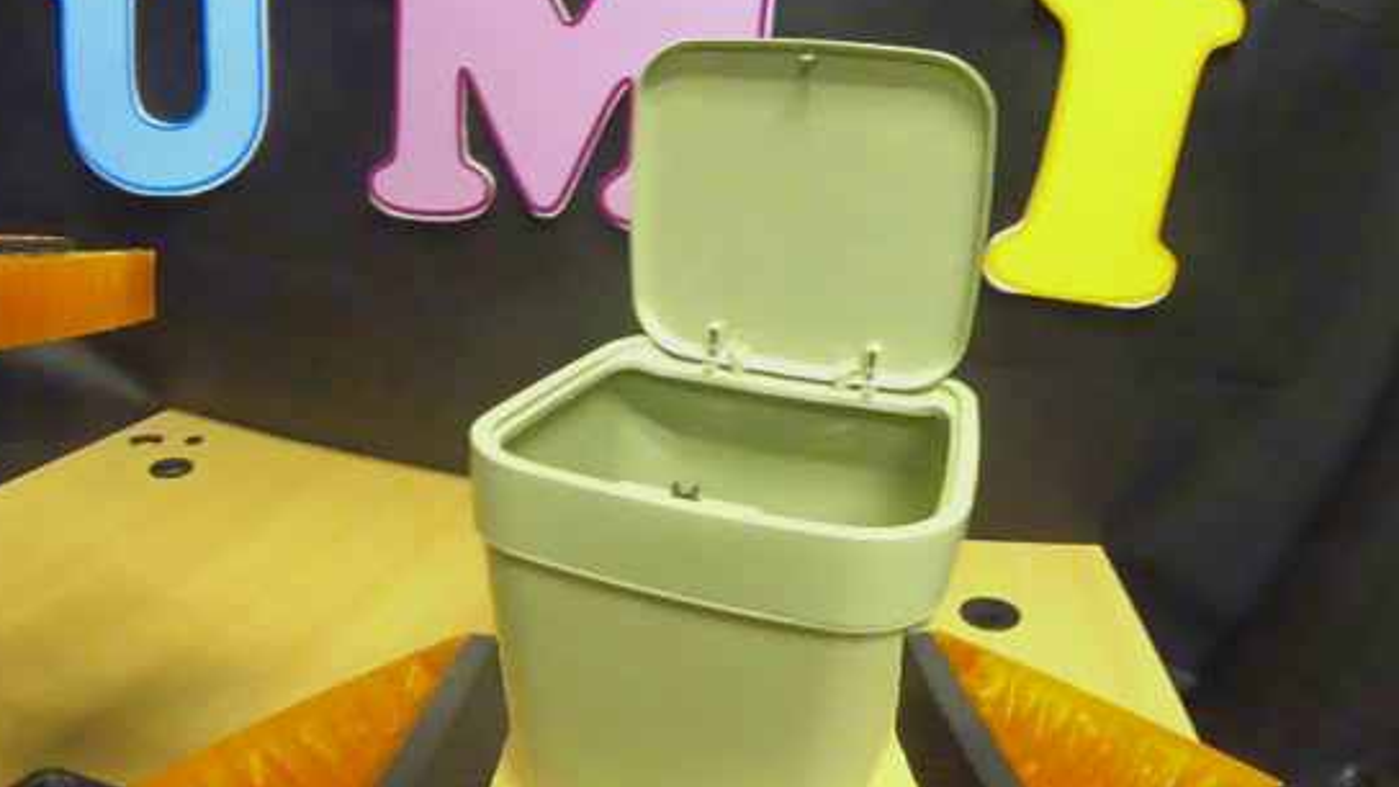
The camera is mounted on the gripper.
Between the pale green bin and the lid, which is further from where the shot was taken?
The pale green bin
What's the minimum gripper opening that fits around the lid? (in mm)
200 mm
